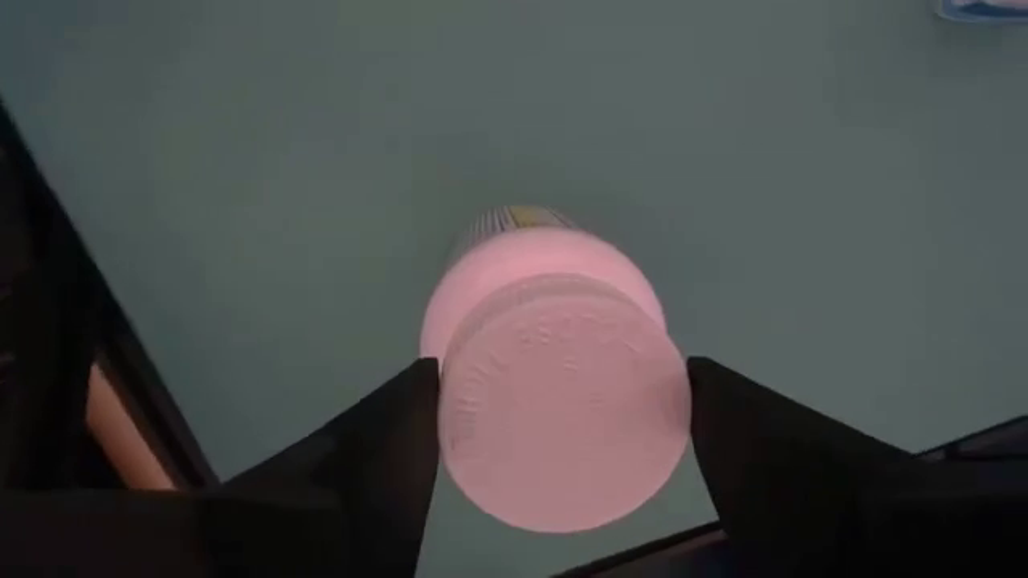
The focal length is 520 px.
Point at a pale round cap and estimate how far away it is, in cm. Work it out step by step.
Position in the image: (566, 403)
Endpoints: (443, 394), (689, 413)
Size in pixels = √((689 − 443)² + (413 − 394)²) = 247 px
True size ≈ 4.6 cm
Depth = focal length × true size / size in pixels = 520 × 4.6 / 247 = 9.7 cm
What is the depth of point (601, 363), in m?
0.093
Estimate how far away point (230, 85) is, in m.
0.192
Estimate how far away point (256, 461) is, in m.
0.227
